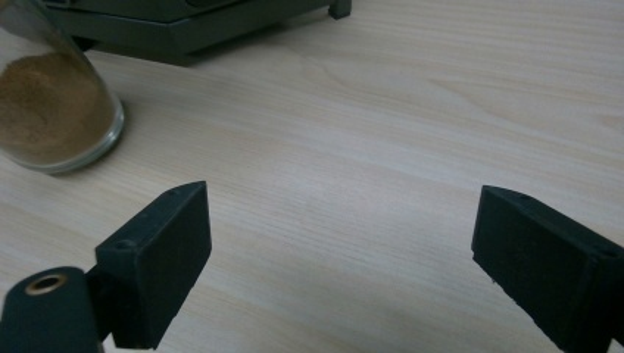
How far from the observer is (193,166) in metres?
0.181

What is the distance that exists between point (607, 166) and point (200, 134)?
0.731ft

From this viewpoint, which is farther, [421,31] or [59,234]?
[421,31]

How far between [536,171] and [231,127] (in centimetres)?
17.1

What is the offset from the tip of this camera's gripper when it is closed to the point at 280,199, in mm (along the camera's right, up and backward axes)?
(-25, -5, -54)

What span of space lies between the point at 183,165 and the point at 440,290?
14.7 centimetres

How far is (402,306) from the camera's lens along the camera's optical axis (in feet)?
0.439

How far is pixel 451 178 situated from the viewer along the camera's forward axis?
166 mm

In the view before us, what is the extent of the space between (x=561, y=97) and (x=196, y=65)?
0.239m

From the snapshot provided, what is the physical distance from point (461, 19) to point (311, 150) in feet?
0.530

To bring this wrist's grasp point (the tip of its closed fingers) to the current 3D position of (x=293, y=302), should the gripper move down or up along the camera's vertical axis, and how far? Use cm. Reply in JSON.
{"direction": "down", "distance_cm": 4.8}

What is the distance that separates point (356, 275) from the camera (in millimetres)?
142

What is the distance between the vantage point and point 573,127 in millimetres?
179

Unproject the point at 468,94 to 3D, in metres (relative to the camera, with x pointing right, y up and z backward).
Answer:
(0.097, 0.050, -0.198)

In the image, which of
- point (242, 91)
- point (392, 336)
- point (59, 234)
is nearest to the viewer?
point (392, 336)

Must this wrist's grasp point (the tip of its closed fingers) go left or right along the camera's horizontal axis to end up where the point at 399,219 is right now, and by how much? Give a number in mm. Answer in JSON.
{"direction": "right", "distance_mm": 34}

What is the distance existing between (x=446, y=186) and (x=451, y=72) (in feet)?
0.288

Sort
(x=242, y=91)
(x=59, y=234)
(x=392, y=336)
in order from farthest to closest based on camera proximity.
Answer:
(x=242, y=91) → (x=59, y=234) → (x=392, y=336)

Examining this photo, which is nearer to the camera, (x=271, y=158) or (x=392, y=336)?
(x=392, y=336)

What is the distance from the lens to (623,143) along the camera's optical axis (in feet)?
0.561

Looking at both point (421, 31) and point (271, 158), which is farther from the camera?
point (421, 31)

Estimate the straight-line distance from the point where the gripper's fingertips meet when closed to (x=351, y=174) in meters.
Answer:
0.061

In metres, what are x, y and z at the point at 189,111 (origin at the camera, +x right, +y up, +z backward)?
(-0.079, 0.042, -0.206)

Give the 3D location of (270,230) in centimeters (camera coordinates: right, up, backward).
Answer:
(-2.0, -2.6, -15.7)

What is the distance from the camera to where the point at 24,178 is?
184 mm

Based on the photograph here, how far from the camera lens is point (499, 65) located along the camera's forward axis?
0.689 ft

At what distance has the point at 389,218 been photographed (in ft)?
0.513
